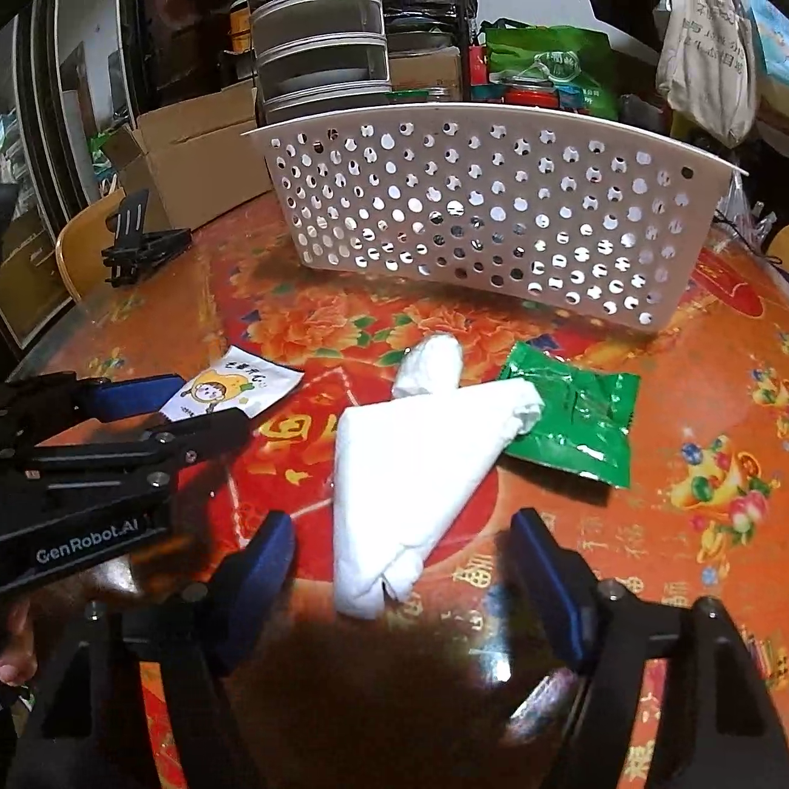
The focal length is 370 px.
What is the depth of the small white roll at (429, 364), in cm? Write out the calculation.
Physical span ≈ 2.8 cm
Endpoints: (398, 369), (461, 360)
Apparent span = √((461 - 398)² + (369 - 360)²) = 64 px
Distance = focal length × physical span / apparent span = 370 × 2.8 / 64 = 16.2 cm
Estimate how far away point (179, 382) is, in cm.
17.7
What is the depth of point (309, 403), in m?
0.18
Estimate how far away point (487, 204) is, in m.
0.17
